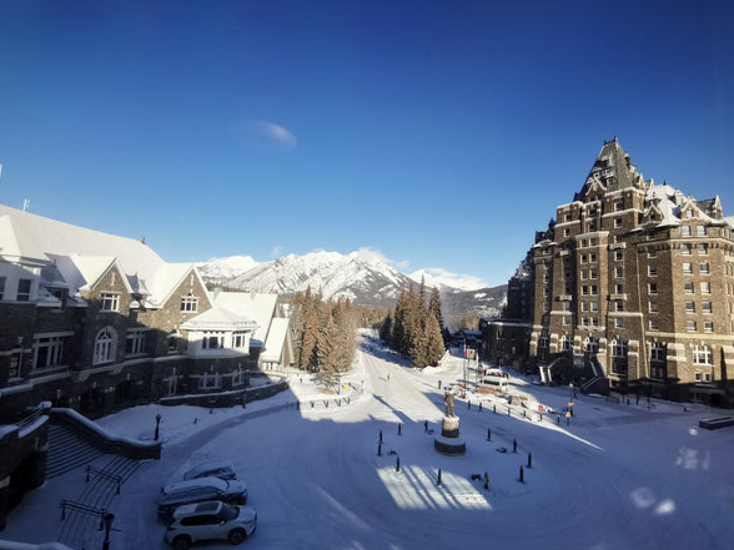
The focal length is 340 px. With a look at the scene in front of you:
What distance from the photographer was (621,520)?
15.4m

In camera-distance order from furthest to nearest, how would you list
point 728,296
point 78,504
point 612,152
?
point 612,152 → point 728,296 → point 78,504

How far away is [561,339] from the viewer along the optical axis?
54239mm

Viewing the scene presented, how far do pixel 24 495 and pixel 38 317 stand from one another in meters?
11.3

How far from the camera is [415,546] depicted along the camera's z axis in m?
13.1

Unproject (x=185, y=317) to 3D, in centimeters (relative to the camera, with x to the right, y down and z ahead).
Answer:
(-1777, 418, 3350)

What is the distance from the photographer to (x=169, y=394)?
104 feet

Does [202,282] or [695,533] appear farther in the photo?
[202,282]

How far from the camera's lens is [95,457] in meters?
19.5

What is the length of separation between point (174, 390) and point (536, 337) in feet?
175

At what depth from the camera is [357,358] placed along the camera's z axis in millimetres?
73267

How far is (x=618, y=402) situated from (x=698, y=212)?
27.1 m

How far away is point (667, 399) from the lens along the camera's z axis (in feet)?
141

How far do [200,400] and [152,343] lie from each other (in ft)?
22.0

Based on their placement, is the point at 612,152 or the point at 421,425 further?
the point at 612,152

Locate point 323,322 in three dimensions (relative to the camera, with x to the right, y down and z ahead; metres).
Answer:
(-7.34, 8.12, 58.19)

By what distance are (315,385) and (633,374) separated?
4255 cm

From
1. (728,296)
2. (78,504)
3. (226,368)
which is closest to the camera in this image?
(78,504)

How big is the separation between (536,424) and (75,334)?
37744 mm

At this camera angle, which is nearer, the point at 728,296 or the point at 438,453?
the point at 438,453

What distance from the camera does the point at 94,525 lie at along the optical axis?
44.6 ft

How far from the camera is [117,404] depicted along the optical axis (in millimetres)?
28186

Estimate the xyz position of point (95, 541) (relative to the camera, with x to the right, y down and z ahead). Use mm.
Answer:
(-9942, 9790, 12501)
